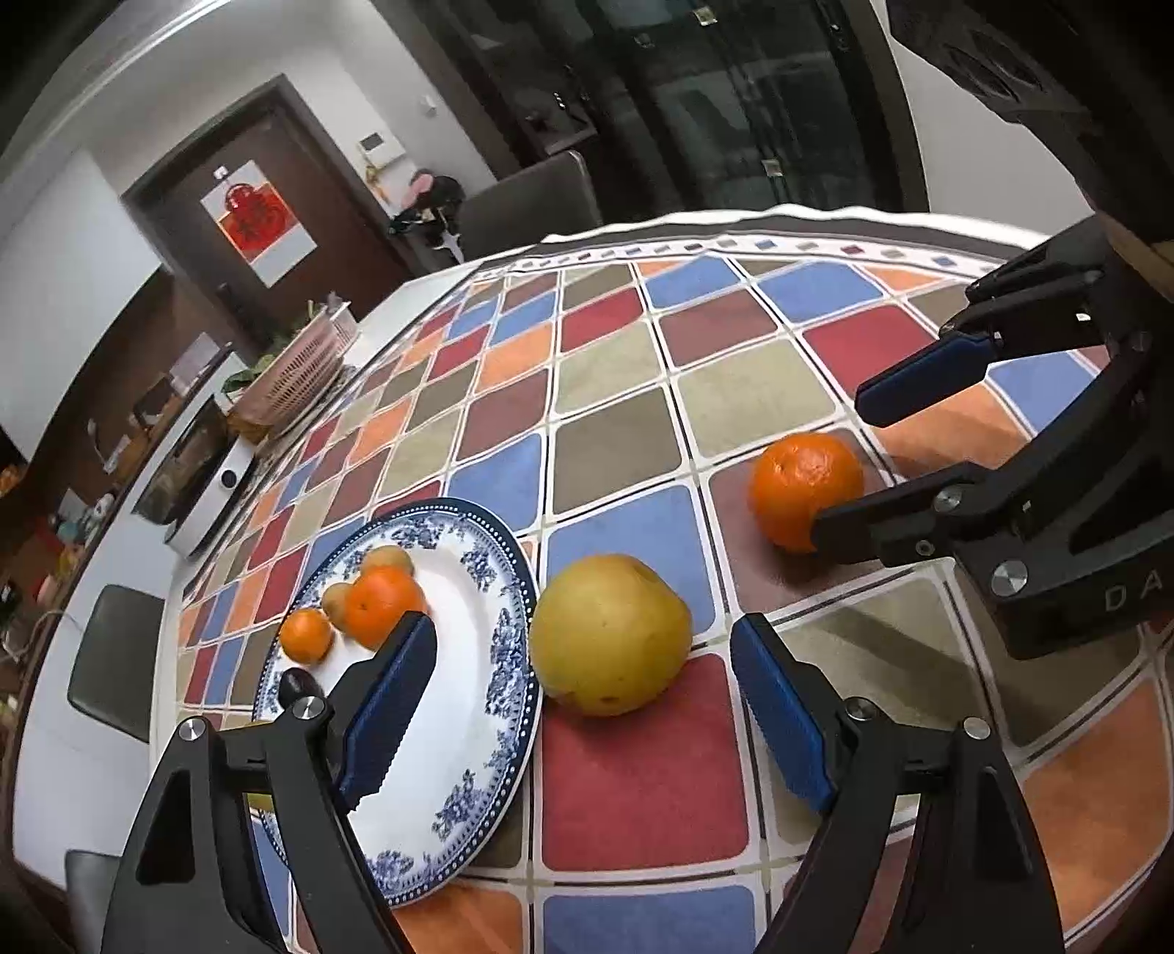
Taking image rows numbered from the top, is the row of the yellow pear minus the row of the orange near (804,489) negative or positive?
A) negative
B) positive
B
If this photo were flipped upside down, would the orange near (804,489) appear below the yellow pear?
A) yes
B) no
A
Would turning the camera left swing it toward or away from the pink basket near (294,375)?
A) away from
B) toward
B
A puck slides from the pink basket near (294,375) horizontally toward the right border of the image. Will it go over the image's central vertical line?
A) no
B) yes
B
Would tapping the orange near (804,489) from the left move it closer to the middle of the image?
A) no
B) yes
A
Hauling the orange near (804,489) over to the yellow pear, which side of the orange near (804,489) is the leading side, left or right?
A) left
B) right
A
